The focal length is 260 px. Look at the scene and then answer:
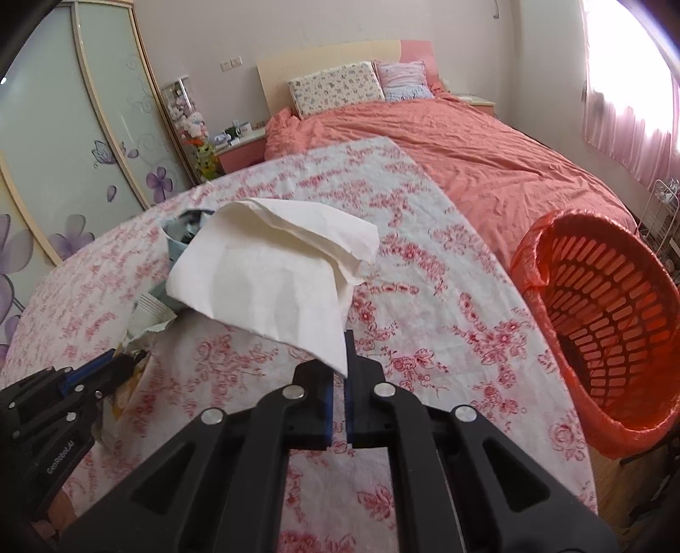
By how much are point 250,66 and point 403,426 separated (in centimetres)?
236.4

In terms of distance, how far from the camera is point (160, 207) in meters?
0.399

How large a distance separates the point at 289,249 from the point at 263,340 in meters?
0.094

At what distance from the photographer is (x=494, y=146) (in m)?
0.918

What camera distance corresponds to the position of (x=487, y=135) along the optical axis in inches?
39.87

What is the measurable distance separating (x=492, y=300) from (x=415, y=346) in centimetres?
6.6

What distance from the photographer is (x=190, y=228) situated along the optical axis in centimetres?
19.1

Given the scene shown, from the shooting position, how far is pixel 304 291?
93 mm

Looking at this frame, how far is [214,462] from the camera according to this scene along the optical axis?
0.051m

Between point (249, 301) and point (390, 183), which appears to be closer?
point (249, 301)

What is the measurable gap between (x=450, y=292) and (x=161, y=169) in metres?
2.144

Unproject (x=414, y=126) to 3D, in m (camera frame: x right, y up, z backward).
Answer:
(0.408, 0.807, -1.188)

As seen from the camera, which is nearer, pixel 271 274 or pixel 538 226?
pixel 271 274

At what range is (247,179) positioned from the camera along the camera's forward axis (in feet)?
1.208

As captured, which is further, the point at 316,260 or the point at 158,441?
the point at 158,441

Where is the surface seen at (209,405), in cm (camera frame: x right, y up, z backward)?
(-8.5, -8.3, -14.2)

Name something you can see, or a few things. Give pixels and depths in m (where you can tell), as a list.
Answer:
- orange-lined trash basket [604, 323]
- crumpled white tissue [272, 272]: 0.093 m

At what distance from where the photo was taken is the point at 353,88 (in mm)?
1567
